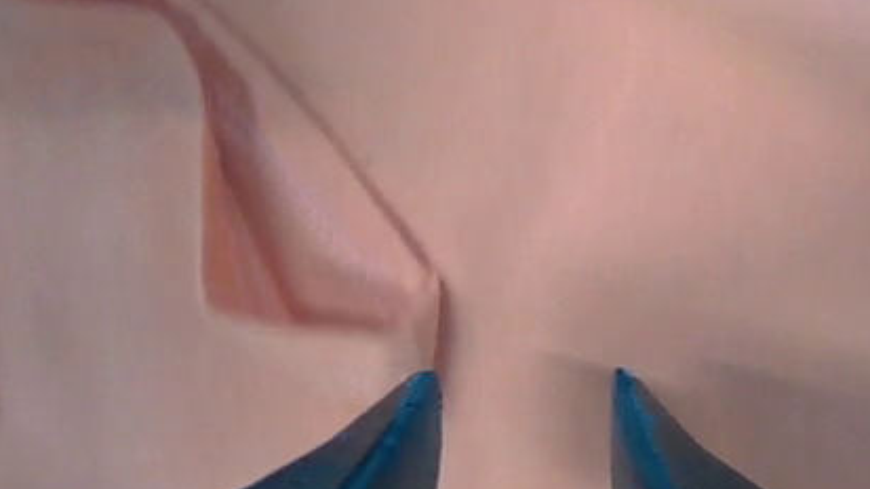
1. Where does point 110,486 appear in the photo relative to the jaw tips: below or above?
below
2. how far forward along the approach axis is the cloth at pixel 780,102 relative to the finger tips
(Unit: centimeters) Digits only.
5.0
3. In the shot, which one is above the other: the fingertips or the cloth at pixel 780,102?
the cloth at pixel 780,102
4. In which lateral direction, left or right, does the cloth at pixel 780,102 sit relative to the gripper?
right
